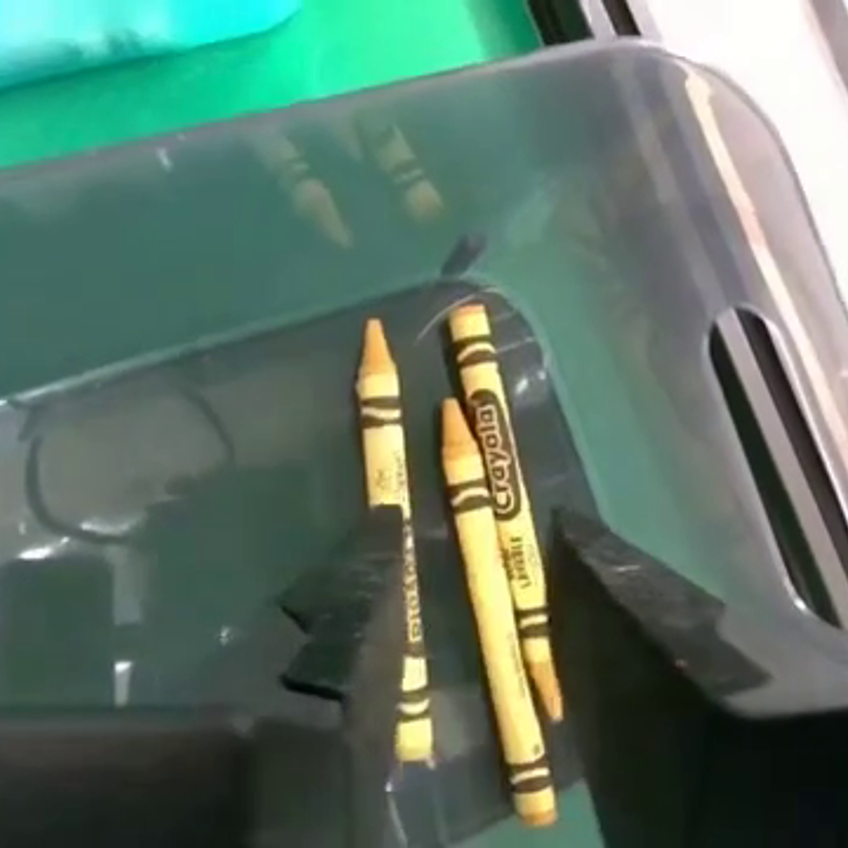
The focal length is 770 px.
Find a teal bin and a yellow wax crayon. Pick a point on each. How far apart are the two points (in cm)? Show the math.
Teal bin: at (15, 474), depth ≈ 15.3 cm
Yellow wax crayon: at (465, 319), depth ≈ 17.2 cm
Difference across the image ≈ 9.7 cm
Depth difference = 17.2 − 15.3 = 1.9 cm
Straight-line distance = √(difference across the image² + depth difference²) = √(9.7² + 1.9²) = 9.9 cm
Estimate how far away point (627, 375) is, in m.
0.16
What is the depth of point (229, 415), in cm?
16.5
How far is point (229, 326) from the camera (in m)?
0.16
